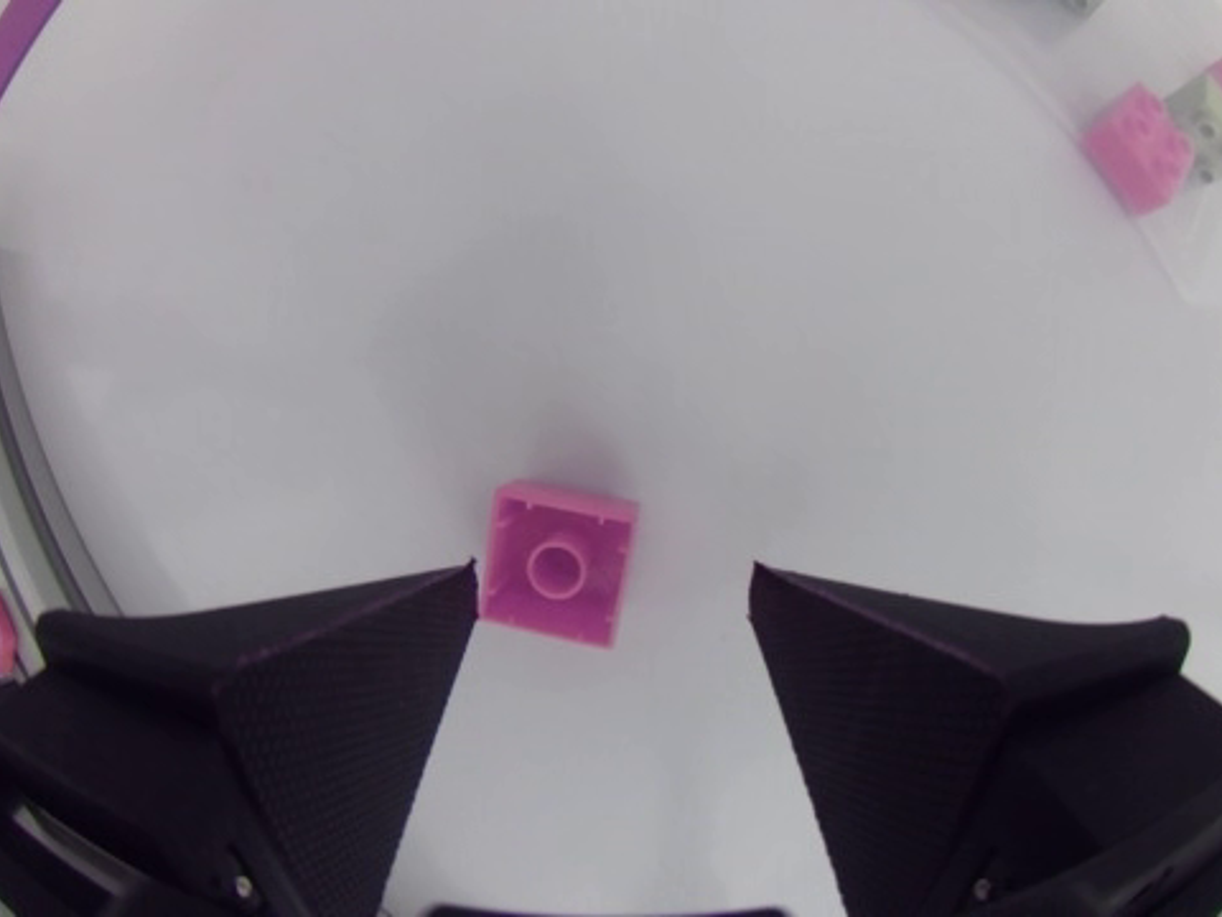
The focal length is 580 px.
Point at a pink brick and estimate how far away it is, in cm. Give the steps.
Pixel: (561, 531)
Edges: (490, 550), (625, 574)
Span in pixels = √((625 − 490)² + (574 − 550)²) = 137 px
Actual span ≈ 3.1 cm
Distance = focal length × actual span / span in pixels = 580 × 3.1 / 137 = 13.1 cm
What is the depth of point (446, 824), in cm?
15.1
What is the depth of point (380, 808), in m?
0.07
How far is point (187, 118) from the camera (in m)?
0.15
